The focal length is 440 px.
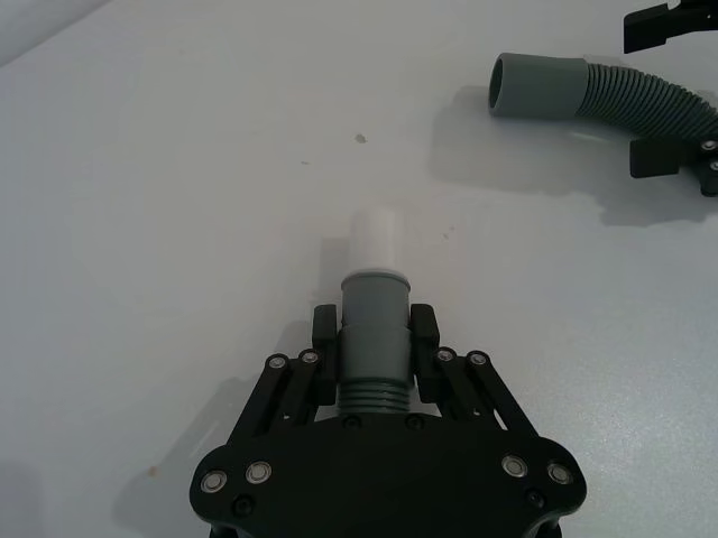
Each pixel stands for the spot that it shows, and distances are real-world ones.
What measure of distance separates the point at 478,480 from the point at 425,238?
0.110m

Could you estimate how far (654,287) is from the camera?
0.605 feet

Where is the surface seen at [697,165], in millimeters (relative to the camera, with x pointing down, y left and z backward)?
(-49, -156, -201)

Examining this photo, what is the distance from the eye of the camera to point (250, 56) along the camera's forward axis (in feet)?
0.748

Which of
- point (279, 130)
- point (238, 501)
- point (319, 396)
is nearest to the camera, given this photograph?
point (238, 501)

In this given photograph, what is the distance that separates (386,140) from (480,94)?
0.063 m

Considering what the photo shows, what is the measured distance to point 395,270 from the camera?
164 millimetres

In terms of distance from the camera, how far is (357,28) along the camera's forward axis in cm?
24.0

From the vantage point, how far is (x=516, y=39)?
0.818 feet

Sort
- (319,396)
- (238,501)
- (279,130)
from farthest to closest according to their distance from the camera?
(279,130) → (319,396) → (238,501)

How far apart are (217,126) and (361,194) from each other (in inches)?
3.06

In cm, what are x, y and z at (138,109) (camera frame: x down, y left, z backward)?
(-7.7, 10.5, -20.9)

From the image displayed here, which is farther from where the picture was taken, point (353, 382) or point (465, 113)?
point (465, 113)

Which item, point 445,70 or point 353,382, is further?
point 445,70

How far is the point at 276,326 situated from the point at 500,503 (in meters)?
0.103

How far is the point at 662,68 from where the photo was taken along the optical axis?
9.78 inches

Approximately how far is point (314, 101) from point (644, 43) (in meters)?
0.157

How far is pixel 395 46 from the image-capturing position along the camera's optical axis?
0.235m

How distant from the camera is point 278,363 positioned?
0.147 meters

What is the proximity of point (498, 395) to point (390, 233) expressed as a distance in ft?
0.237

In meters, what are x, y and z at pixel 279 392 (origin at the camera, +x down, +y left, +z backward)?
(0.038, 0.024, -0.138)

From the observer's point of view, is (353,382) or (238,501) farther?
(353,382)

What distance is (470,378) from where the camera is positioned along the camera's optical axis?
141mm
